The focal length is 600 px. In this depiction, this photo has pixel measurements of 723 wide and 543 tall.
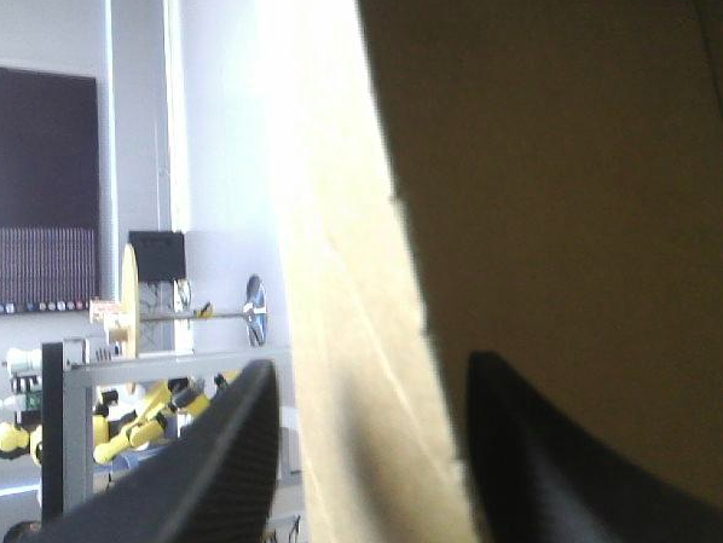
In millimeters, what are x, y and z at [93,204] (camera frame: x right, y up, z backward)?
(-1337, 335, -3007)

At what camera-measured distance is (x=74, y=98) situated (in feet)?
9.774

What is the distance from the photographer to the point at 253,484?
0.090 m

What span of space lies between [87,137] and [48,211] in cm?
41.4

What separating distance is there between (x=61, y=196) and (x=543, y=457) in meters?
3.256

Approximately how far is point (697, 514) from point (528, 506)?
1.9cm

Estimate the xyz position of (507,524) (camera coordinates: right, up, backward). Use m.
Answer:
(0.021, -0.036, -0.087)

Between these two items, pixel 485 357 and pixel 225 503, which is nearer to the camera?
pixel 225 503

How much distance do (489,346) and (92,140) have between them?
328.1 centimetres

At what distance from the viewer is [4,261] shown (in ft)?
9.263

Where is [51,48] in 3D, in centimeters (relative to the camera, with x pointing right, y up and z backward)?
(-151.9, 109.4, -292.3)

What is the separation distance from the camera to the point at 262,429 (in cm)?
9.6

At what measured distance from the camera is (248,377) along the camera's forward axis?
0.343 ft

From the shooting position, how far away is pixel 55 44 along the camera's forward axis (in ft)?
9.622

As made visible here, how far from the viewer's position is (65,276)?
115.32 inches

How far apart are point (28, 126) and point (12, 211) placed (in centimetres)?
41.6

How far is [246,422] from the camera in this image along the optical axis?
0.301ft

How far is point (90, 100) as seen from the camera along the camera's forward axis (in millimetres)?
3012
